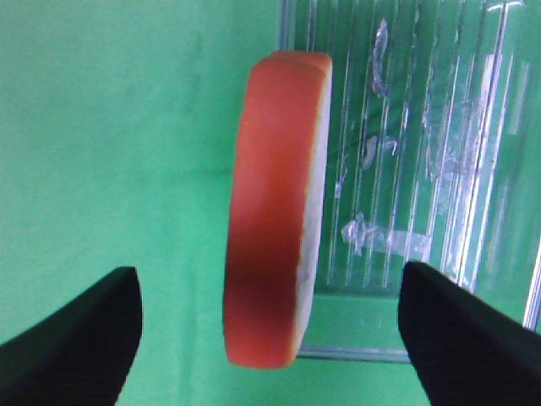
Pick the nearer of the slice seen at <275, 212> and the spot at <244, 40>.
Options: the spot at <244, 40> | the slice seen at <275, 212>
the slice seen at <275, 212>
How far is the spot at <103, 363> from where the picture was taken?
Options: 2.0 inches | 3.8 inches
3.8 inches
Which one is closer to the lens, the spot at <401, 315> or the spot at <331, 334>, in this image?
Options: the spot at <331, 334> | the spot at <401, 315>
the spot at <401, 315>
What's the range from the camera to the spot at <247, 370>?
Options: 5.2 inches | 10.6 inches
10.6 inches
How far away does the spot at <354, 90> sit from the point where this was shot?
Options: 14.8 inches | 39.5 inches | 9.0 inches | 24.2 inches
9.0 inches
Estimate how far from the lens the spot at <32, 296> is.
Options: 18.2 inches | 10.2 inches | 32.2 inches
10.2 inches
